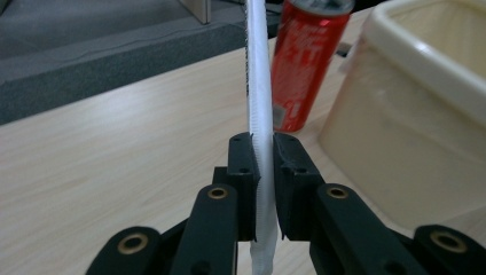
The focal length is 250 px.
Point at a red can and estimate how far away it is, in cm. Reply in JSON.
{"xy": [314, 18], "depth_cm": 19.0}
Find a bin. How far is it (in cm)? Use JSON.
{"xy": [402, 138], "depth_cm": 19.4}
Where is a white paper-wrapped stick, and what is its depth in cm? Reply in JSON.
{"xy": [261, 250], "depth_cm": 9.0}
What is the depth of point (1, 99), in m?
1.121
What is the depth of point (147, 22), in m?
1.606
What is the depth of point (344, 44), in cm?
43.6
